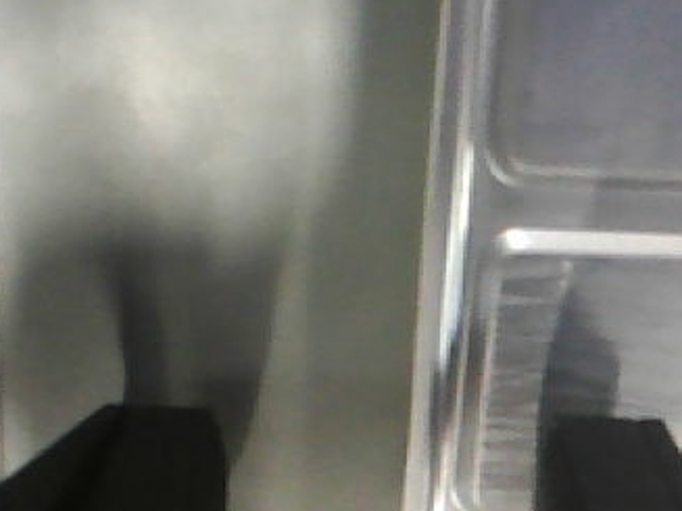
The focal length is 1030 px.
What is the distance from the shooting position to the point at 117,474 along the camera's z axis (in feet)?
0.34

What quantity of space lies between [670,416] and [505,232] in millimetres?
32

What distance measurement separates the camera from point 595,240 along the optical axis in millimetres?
115

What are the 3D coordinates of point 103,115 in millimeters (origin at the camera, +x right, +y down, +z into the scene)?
(-27, -16, 117)

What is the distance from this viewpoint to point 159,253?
0.12 meters

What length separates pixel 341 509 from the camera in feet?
0.43

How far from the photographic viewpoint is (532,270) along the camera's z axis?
0.12 meters

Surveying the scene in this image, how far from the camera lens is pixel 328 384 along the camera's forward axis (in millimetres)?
125

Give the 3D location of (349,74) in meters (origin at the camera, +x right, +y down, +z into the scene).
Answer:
(0.001, -0.020, 0.115)

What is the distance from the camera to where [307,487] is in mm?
130

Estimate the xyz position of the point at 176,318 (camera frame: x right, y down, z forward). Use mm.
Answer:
(-19, 7, 122)

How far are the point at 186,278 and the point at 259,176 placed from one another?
15 mm

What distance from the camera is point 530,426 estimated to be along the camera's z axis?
123 millimetres

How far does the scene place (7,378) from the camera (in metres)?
0.12

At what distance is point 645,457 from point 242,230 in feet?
0.17

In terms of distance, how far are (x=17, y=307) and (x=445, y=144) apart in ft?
0.17

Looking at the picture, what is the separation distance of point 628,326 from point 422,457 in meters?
0.03

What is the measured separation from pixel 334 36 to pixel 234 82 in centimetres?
1.2
